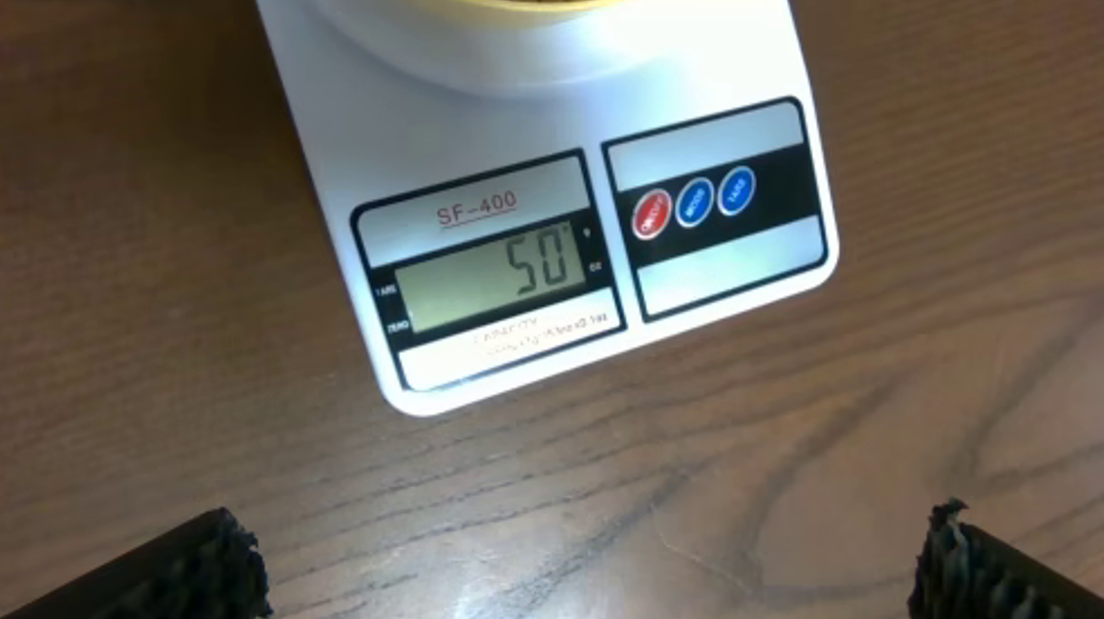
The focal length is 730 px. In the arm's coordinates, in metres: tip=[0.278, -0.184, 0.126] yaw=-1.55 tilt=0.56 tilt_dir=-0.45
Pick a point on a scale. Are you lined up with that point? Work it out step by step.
Scale: pixel (575, 218)
Going straight down, the gripper lands at: (470, 431)
Gap right in the image ~ 0.026 m
Gap up in the image ~ 0.064 m
Image right, in the arm's axes = (cos(yaw), sin(yaw)) = (cos(-1.55), sin(-1.55)) = (0.021, -1.000)
Image up, in the arm's axes = (-sin(yaw), cos(yaw)) = (1.000, 0.021)
Move = gap right * image right + gap up * image up = 0.026 * (0.021, -1.000) + 0.064 * (1.000, 0.021) = (0.065, -0.025) m
Goal = tip + move = (0.278, -0.184) + (0.065, -0.025) = (0.343, -0.209) m
Length of the move = sqrt(0.065**2 + (-0.025)**2) = 0.070 m
Lined up (within 0.02 m)? 0.070 >= 0.02, so no
